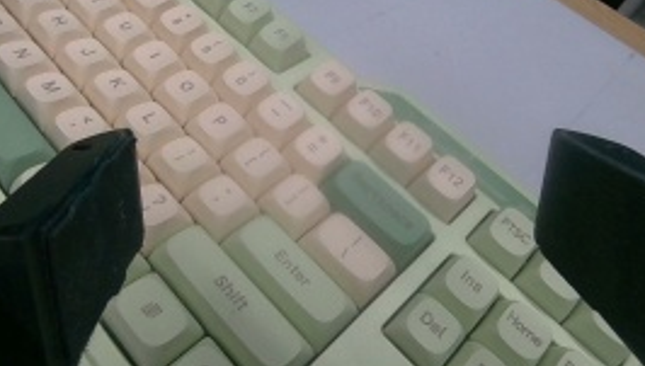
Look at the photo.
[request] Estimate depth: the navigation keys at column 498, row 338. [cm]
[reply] Maybe 15.6 centimetres.
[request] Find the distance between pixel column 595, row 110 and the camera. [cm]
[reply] Its depth is about 30.8 centimetres.
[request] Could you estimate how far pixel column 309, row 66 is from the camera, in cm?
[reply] Roughly 21.0 centimetres from the viewpoint.
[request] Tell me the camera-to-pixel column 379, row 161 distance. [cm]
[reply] I'd say 18.6 centimetres.
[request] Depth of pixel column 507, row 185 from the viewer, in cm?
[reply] Somewhere near 19.8 centimetres.
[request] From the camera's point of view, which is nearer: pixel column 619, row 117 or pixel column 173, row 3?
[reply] That's pixel column 173, row 3.
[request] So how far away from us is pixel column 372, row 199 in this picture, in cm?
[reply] It's about 17.1 centimetres away.
